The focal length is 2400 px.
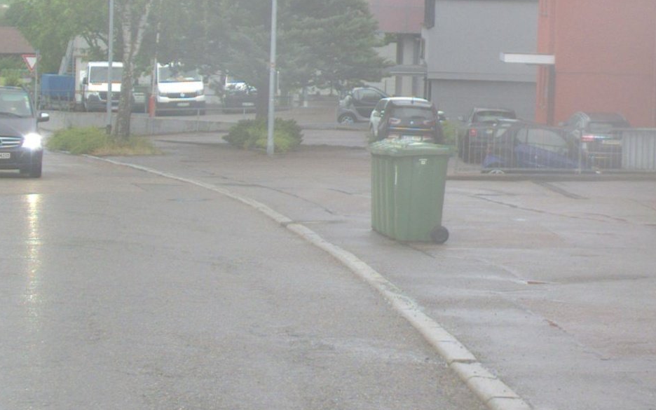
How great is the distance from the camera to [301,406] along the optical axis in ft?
40.5

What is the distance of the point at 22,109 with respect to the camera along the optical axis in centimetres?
4977

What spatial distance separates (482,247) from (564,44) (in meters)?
50.8

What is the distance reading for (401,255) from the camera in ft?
77.6

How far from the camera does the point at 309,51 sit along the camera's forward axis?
218 ft

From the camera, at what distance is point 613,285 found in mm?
19776

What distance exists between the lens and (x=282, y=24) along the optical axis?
66.3 meters

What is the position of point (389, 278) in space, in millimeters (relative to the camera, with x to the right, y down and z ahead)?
(536, 643, 21062)

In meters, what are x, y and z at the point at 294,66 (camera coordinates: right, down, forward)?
(-0.87, -3.59, 62.41)

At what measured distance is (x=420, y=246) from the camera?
2582cm

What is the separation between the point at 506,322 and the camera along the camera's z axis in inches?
657

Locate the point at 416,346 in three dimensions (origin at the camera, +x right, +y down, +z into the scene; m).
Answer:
(0.57, 0.90, 15.36)

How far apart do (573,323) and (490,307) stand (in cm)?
143

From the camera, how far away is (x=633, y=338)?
15383 millimetres
